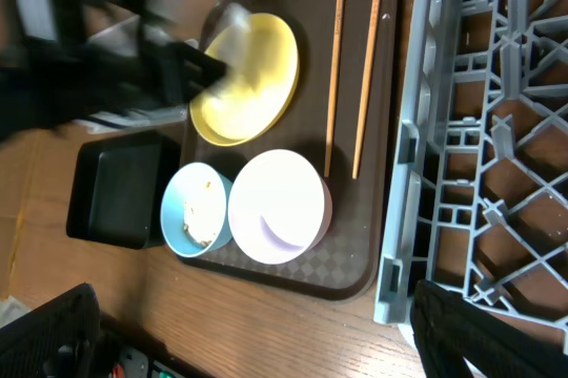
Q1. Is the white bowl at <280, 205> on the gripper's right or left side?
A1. right

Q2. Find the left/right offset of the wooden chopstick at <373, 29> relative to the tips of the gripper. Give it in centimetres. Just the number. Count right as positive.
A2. 13.2

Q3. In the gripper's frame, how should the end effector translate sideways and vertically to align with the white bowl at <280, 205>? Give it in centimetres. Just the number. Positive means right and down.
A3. [3.5, 11.1]

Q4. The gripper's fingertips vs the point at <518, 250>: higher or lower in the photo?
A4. lower

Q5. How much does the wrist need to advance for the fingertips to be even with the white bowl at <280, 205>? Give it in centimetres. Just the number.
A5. 27.7

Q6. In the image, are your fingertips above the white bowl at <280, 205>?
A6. no

